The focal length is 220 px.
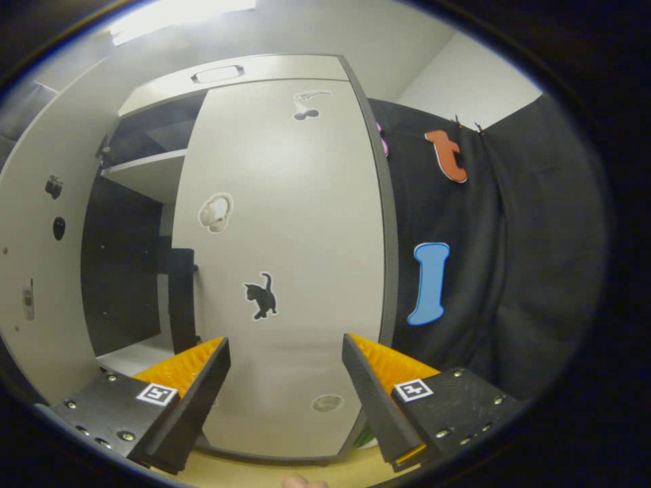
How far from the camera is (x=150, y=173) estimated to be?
0.978ft

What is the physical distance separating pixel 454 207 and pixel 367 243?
61.6 cm

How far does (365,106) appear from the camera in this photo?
0.28 m

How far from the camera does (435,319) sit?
2.158 feet

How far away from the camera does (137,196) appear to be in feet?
1.21

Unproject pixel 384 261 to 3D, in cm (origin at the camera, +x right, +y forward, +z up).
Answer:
(6.8, 24.3, -2.3)

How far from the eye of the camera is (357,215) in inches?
9.62

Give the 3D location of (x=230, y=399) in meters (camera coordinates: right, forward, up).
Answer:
(-0.111, 0.197, -0.236)

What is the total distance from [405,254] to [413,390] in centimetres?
61.3

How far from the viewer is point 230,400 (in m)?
0.20

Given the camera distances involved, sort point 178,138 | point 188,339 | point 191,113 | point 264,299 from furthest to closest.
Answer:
1. point 178,138
2. point 191,113
3. point 264,299
4. point 188,339

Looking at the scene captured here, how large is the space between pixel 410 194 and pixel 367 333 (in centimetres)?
56.0

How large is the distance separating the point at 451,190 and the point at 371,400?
31.32 inches

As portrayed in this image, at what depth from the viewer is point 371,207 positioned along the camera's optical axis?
0.25 metres

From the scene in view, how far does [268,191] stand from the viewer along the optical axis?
0.23 metres

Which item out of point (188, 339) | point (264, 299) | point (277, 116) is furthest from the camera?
point (277, 116)

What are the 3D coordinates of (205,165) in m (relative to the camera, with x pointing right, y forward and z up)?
(-0.147, 0.228, 0.117)

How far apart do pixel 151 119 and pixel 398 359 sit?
0.60 metres

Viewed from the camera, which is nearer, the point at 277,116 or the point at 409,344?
the point at 277,116

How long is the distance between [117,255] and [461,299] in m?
1.03

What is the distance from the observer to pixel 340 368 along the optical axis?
0.22 metres

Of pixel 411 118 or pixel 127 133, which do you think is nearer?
pixel 127 133

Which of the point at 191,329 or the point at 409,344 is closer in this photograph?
the point at 191,329
